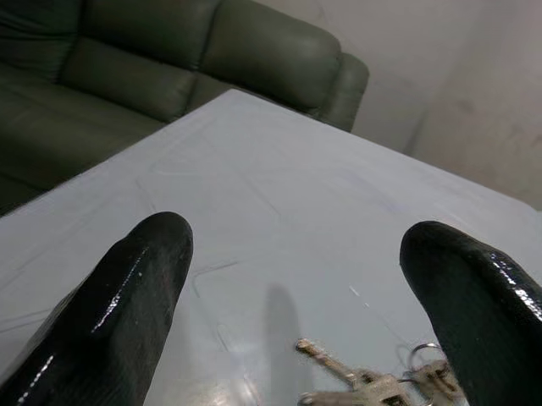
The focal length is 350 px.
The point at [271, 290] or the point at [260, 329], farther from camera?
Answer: point at [271, 290]
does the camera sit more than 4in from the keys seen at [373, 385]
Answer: Yes
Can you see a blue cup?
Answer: No
